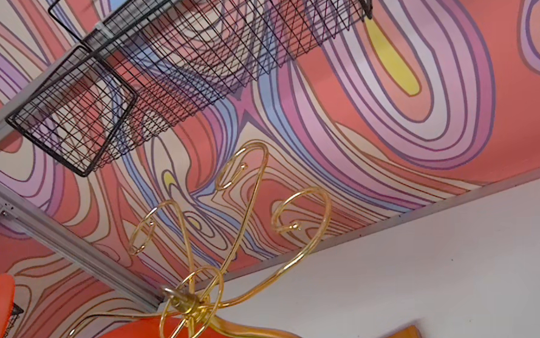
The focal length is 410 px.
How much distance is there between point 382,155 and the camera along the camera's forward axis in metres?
0.615

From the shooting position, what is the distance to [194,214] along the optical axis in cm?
80.7

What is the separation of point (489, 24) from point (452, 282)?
310mm

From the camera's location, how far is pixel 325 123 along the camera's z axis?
60.5 centimetres

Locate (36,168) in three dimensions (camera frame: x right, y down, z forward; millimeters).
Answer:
(-409, 3, 810)

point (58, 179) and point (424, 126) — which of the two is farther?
point (58, 179)

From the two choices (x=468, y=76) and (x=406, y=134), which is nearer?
(x=468, y=76)

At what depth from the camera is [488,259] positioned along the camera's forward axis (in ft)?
1.633

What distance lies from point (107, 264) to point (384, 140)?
674 millimetres

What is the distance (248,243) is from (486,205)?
45.7 cm

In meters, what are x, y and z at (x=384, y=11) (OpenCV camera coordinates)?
(0.139, -0.177, 0.484)

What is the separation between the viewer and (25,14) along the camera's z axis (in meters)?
0.609

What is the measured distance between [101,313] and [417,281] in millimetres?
695

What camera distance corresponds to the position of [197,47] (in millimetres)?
574

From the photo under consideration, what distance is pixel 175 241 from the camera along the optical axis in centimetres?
87.3

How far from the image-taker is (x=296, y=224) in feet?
2.451
